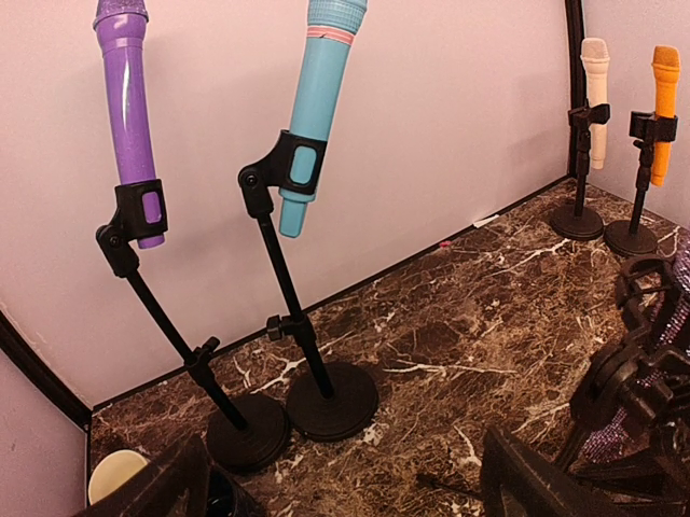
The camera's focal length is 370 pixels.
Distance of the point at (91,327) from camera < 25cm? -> no
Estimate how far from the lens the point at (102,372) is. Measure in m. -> about 0.511m
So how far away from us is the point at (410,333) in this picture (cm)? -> about 50.4cm
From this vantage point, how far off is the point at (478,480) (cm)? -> about 31.2cm
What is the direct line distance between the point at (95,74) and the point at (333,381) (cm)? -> about 47.9cm
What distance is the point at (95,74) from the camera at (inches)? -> about 13.3in
